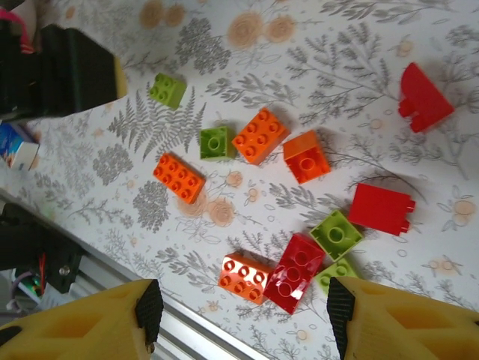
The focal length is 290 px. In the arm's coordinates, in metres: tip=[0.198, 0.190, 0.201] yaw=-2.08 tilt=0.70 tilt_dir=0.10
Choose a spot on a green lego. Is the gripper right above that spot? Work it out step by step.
Green lego: at (334, 234)
Going straight down, the gripper lands at: (332, 242)
Offset right in the picture ~ 0.003 m
Offset up in the picture ~ 0.006 m
Picture right, in the arm's axes = (cos(yaw), sin(yaw)) = (cos(-2.08), sin(-2.08)) = (-0.487, -0.873)
Picture up, in the arm's axes = (-sin(yaw), cos(yaw)) = (0.873, -0.487)
Move = offset right * picture right + offset up * picture up = 0.003 * (-0.487, -0.873) + 0.006 * (0.873, -0.487) = (0.004, -0.006) m
Goal = tip + move = (0.198, 0.190) + (0.004, -0.006) = (0.202, 0.184) m
Length of the move = sqrt(0.004**2 + (-0.006)**2) = 0.007 m
Lined up (within 0.02 m)? 0.007 < 0.02, so yes
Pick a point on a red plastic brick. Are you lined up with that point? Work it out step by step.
Red plastic brick: at (379, 209)
Going straight down, the gripper lands at: (332, 242)
Offset right in the picture ~ 0.039 m
Offset up in the picture ~ 0.026 m
Picture right, in the arm's axes = (cos(yaw), sin(yaw)) = (cos(-2.08), sin(-2.08)) = (-0.487, -0.873)
Picture up, in the arm's axes = (-sin(yaw), cos(yaw)) = (0.873, -0.487)
Move = offset right * picture right + offset up * picture up = 0.039 * (-0.487, -0.873) + 0.026 * (0.873, -0.487) = (0.004, -0.047) m
Goal = tip + move = (0.198, 0.190) + (0.004, -0.047) = (0.202, 0.143) m
Length of the move = sqrt(0.004**2 + (-0.047)**2) = 0.047 m
Lined up (within 0.02 m)? 0.047 >= 0.02, so no
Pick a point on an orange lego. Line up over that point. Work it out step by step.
Orange lego: at (265, 133)
Going straight down, the gripper lands at: (332, 242)
Offset right in the picture ~ -0.055 m
Offset up in the picture ~ 0.101 m
Picture right, in the arm's axes = (cos(yaw), sin(yaw)) = (cos(-2.08), sin(-2.08)) = (-0.487, -0.873)
Picture up, in the arm's axes = (-sin(yaw), cos(yaw)) = (0.873, -0.487)
Move = offset right * picture right + offset up * picture up = -0.055 * (-0.487, -0.873) + 0.101 * (0.873, -0.487) = (0.115, -0.001) m
Goal = tip + move = (0.198, 0.190) + (0.115, -0.001) = (0.313, 0.189) m
Length of the move = sqrt(0.115**2 + (-0.001)**2) = 0.115 m
Already lined up (within 0.02 m)? 0.115 >= 0.02, so no
